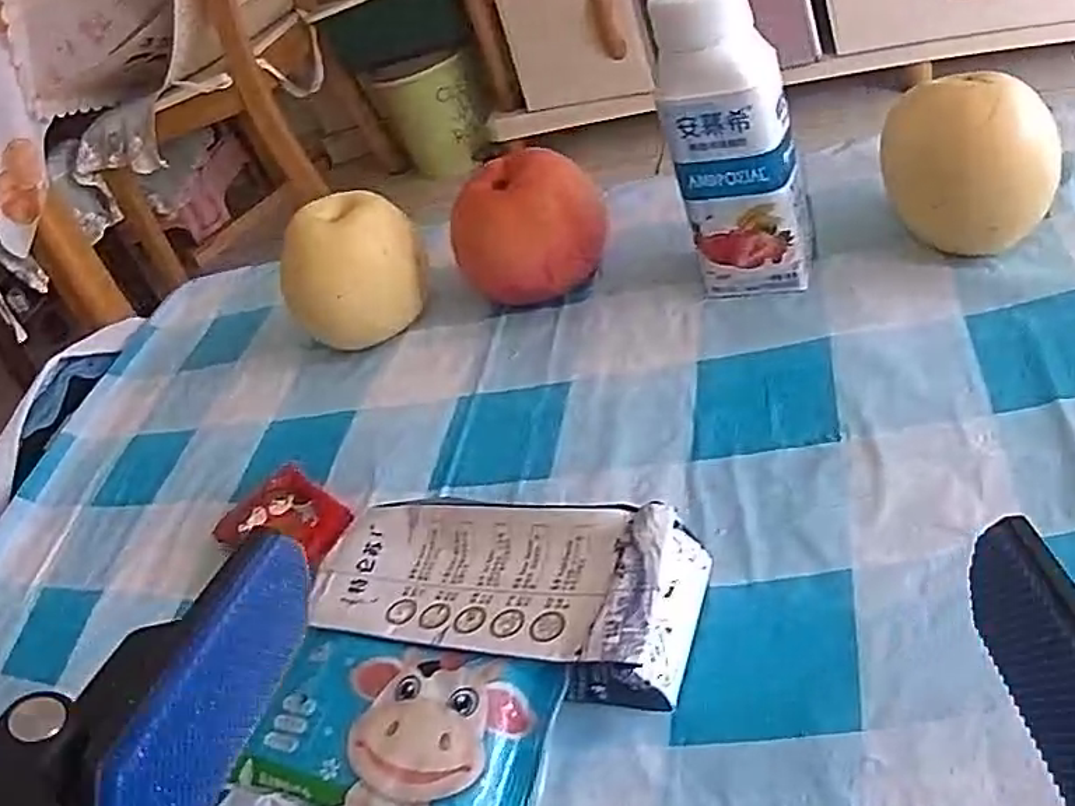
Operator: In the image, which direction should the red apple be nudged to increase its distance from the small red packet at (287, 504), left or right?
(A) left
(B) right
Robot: B
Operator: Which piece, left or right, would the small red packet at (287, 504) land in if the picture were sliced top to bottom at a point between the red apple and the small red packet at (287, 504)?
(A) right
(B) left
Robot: B
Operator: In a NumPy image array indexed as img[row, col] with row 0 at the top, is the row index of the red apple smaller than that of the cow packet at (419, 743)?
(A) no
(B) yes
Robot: B
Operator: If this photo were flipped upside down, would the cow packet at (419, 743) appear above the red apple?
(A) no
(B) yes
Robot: B
